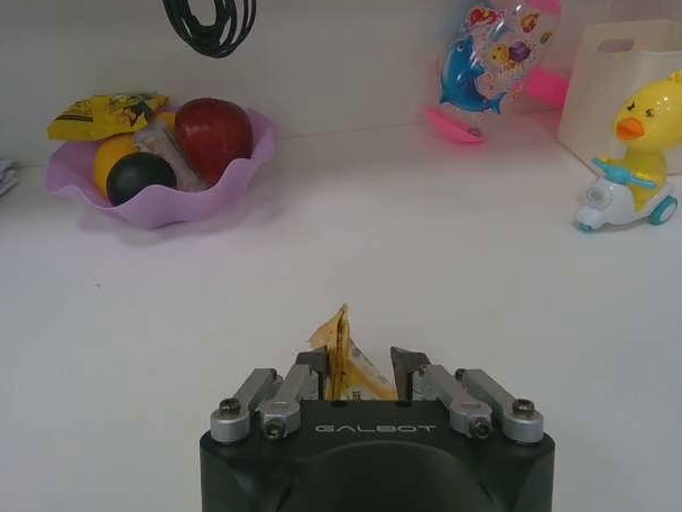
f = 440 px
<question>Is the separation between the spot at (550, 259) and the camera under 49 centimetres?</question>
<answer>Yes.</answer>
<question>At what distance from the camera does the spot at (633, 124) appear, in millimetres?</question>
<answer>331 millimetres.</answer>
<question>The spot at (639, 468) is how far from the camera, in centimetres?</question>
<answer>22.2 centimetres.</answer>
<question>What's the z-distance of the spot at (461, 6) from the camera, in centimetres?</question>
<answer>50.4 centimetres.</answer>
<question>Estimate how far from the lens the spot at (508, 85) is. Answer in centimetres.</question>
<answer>45.7 centimetres.</answer>
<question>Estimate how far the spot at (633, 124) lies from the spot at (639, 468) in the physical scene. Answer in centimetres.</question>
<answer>24.6 centimetres.</answer>
